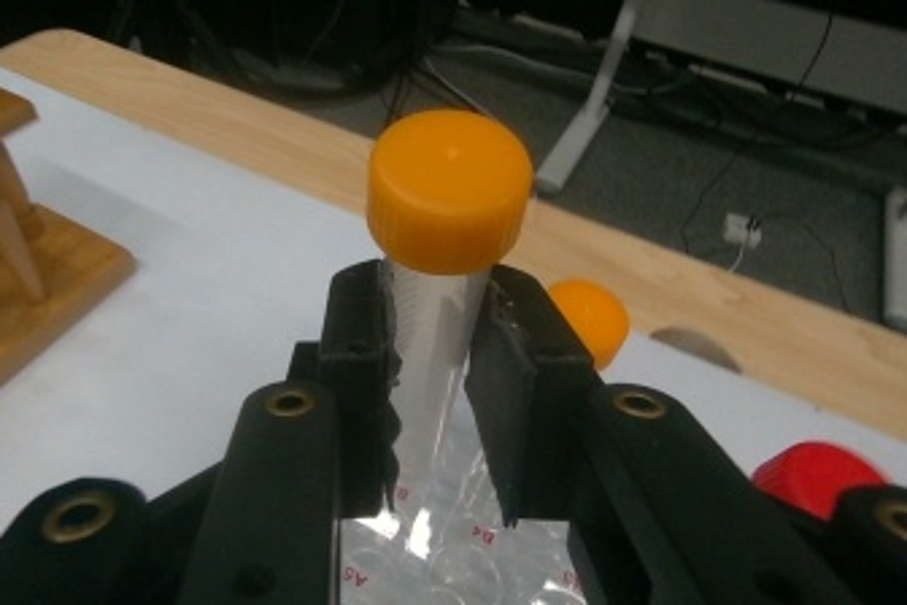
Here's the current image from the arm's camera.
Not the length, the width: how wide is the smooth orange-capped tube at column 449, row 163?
About 1.6 centimeters

